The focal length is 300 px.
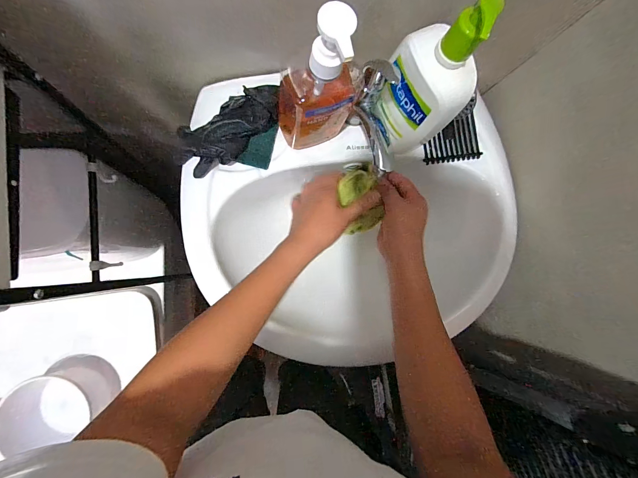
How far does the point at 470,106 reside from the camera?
44.4 centimetres

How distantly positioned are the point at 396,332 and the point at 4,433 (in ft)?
2.583

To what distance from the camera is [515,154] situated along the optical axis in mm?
458

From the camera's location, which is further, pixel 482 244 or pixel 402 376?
pixel 482 244

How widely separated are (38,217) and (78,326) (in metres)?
0.356

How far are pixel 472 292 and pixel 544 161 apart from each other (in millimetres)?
205

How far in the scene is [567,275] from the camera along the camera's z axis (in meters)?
0.420

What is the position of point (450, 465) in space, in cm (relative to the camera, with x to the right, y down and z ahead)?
(12.4, 21.5, 28.9)

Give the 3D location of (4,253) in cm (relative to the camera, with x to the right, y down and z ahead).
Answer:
(-30.1, 1.4, 27.9)

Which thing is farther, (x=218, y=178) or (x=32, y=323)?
(x=32, y=323)

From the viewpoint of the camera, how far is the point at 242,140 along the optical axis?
0.381 metres

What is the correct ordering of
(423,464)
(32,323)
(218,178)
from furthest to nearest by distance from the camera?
1. (32,323)
2. (218,178)
3. (423,464)

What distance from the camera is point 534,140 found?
420 millimetres

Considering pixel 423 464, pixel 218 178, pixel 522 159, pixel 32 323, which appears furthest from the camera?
pixel 32 323

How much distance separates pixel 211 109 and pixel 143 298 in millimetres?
520

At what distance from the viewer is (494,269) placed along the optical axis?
0.449 metres

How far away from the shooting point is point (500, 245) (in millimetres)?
448

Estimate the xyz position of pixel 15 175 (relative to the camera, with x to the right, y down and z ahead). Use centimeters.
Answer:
(-31.1, -6.5, 29.7)

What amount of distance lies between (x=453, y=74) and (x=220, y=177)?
29.3 centimetres

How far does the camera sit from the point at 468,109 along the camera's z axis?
0.443 meters

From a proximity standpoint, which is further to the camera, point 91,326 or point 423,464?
point 91,326

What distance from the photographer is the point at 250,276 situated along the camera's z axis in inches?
12.73

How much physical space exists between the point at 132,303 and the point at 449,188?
0.719 m
